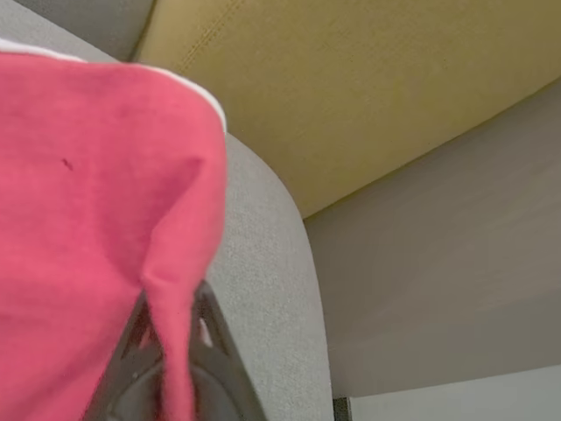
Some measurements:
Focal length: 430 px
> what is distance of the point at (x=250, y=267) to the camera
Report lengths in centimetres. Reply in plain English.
Measured from the camera, the point at (x=250, y=267) is 28.2 cm away.
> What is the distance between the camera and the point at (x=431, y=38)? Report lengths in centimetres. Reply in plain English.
The range from the camera to the point at (x=431, y=38) is 40.3 cm.
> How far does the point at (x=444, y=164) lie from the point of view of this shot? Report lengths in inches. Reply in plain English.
The point at (x=444, y=164) lies at roughly 21.3 in from the camera.
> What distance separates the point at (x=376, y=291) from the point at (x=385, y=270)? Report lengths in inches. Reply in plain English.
The Euclidean distance from the point at (x=376, y=291) to the point at (x=385, y=270) measures 1.0 in.
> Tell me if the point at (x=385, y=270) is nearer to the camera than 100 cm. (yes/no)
Yes.
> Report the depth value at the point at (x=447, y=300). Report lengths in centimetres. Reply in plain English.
Measured from the camera, the point at (x=447, y=300) is 48.2 cm away.
